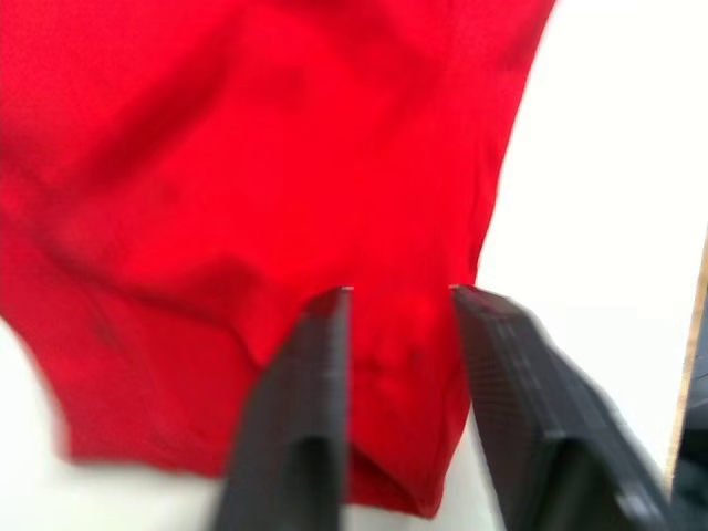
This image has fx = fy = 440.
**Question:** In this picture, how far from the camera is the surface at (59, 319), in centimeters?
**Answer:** 10.1

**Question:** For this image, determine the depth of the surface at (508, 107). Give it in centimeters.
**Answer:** 13.0

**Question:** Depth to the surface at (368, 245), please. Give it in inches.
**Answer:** 4.5

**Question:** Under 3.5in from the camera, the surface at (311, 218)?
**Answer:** no

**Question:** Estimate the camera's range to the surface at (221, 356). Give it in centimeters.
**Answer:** 10.2

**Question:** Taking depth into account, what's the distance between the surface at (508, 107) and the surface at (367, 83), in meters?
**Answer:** 0.043

